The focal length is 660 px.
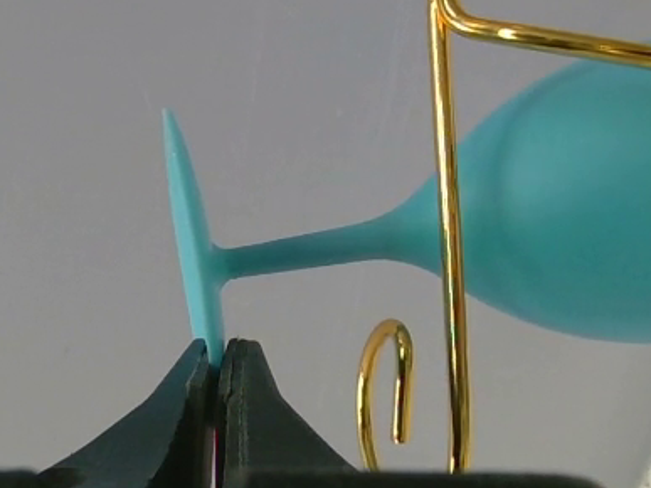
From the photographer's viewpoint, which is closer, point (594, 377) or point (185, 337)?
point (185, 337)

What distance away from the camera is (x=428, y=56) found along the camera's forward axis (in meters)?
0.313

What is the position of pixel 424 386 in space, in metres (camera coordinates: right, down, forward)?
(0.055, 0.081, 0.378)

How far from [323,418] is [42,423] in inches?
5.95

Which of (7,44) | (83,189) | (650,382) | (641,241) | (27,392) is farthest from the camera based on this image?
(650,382)

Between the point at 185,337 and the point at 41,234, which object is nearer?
the point at 41,234

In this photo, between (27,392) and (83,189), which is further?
(27,392)

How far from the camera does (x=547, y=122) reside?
5.83 inches

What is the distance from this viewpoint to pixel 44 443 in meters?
0.324

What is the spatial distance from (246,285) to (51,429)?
0.415 feet

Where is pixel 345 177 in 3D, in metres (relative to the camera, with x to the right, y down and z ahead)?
(0.009, -0.031, 0.320)

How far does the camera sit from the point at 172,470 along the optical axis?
0.076 metres

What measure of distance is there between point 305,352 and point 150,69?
16.3cm

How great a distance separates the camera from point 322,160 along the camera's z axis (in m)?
0.314

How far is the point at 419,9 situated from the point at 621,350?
0.792 feet

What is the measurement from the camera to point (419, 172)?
32.9cm

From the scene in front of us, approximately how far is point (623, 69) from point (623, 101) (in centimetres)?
1.0

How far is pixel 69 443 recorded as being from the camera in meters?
0.328

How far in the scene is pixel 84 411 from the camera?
32.5cm

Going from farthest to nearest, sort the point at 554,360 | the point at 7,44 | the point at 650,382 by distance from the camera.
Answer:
the point at 650,382
the point at 554,360
the point at 7,44

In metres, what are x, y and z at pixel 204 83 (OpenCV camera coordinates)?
(-0.053, -0.070, 0.286)

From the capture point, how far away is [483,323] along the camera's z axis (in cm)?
37.4

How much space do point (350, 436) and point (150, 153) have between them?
0.198 meters
